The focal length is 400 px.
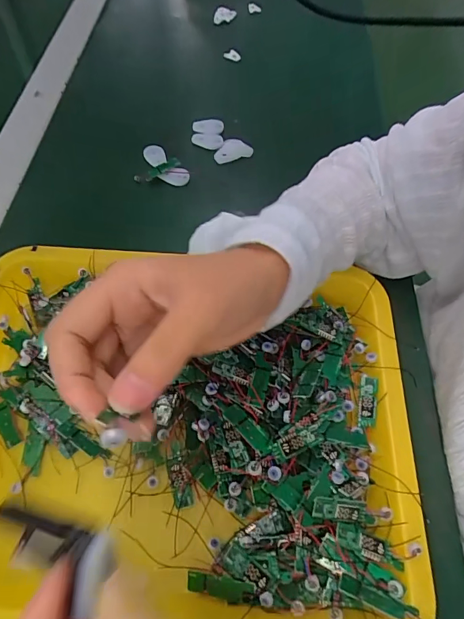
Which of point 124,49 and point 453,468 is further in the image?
point 124,49

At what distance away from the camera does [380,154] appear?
11.95 inches

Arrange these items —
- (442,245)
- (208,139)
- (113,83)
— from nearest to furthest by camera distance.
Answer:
(442,245) → (208,139) → (113,83)

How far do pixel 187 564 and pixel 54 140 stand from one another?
15.69 inches

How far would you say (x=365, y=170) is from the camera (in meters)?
0.30

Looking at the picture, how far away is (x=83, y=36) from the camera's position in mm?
847

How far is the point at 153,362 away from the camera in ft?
0.49

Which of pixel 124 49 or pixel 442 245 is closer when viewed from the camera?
pixel 442 245

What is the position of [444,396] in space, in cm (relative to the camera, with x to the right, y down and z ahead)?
(15.2, 6.2, 28.6)

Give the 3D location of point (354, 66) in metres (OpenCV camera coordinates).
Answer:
(0.253, -0.502, 0.823)

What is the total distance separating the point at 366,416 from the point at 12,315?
287 mm

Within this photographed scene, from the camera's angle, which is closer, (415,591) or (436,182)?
(415,591)

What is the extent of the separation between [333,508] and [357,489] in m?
0.03

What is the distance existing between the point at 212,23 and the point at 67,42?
0.45 m

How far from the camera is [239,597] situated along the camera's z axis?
0.24 meters

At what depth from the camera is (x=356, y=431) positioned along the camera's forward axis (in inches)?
10.95

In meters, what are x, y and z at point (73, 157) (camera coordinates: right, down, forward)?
(-0.167, -0.159, 0.418)

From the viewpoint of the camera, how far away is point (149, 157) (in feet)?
1.46

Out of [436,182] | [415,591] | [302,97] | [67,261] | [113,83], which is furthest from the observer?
[302,97]

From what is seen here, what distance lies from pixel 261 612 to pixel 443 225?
0.27 m

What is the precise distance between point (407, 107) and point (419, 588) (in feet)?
3.70

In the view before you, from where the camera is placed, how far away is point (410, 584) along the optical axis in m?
0.23

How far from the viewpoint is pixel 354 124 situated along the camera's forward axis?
0.97 m
